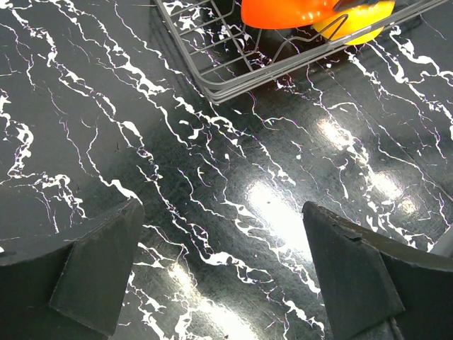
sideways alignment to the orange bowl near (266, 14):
Right: 4cm
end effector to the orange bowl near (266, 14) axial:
20cm
